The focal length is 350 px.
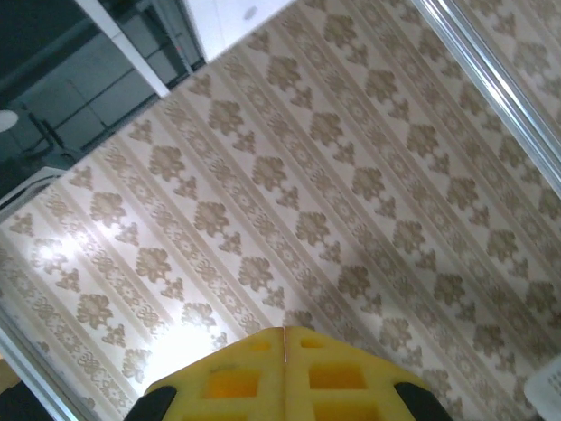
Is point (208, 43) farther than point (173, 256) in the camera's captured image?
Yes

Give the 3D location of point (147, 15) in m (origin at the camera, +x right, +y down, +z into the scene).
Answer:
(-1.094, -1.605, 2.877)

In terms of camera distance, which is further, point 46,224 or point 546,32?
point 46,224

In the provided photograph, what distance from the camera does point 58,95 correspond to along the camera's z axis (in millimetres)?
3365

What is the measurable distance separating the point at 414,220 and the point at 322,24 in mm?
426

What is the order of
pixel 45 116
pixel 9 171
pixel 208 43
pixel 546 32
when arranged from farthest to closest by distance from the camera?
1. pixel 45 116
2. pixel 9 171
3. pixel 208 43
4. pixel 546 32

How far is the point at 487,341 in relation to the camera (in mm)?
710

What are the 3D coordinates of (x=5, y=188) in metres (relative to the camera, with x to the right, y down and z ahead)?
(-2.496, -0.201, 3.165)

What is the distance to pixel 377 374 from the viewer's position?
70 mm

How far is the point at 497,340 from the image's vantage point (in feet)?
2.333

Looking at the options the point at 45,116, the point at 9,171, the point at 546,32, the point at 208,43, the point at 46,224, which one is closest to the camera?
the point at 546,32

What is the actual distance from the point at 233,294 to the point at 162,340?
0.162m

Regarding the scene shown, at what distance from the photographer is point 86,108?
3647mm

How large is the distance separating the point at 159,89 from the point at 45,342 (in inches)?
108.72

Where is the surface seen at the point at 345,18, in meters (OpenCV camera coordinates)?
(0.128, -0.378, 0.689)

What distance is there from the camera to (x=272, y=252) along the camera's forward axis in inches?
27.02

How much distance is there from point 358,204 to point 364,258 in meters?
0.108

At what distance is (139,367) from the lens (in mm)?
672

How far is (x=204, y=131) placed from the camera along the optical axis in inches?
26.42

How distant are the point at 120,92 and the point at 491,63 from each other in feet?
12.394

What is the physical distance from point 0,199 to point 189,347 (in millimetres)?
3332

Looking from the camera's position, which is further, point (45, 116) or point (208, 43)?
point (45, 116)

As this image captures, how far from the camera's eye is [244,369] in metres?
0.071
